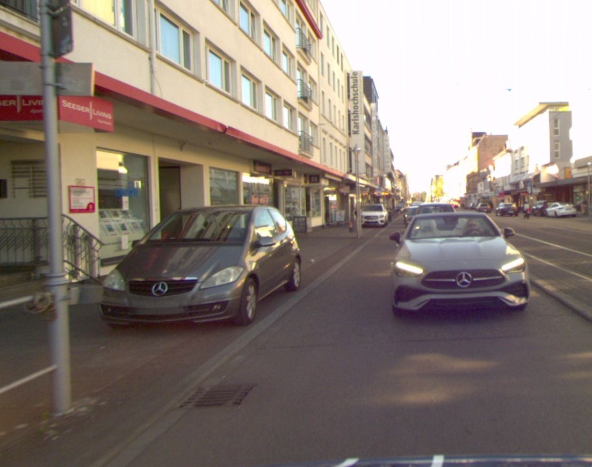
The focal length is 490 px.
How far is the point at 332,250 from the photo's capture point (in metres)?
18.3

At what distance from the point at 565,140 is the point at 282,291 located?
5703cm

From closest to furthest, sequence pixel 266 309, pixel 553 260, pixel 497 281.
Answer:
1. pixel 497 281
2. pixel 266 309
3. pixel 553 260

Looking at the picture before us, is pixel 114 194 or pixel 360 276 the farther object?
pixel 114 194

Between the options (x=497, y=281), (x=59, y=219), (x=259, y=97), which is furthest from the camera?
(x=259, y=97)

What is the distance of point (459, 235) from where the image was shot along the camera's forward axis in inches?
356

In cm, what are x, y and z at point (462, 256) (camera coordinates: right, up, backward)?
(225, -32, -629)

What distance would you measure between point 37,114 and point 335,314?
15.9 feet

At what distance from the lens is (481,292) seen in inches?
224

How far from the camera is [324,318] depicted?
762 cm

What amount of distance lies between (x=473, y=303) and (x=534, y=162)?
66.3 meters

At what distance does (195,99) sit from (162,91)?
6.17 feet

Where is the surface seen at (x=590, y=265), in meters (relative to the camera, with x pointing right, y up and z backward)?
(6.59, -0.78, -9.72)

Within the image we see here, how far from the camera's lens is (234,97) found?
18.7m

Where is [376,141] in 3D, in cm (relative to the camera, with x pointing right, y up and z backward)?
(1219, 1357, -7147)

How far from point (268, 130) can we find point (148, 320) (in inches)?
654

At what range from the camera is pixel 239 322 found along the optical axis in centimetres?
656

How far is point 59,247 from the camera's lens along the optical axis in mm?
10184

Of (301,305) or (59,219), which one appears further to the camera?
(59,219)

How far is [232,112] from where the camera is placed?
1815cm

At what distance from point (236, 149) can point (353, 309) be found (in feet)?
29.1

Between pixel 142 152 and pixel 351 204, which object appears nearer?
pixel 142 152

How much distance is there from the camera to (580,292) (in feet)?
23.2
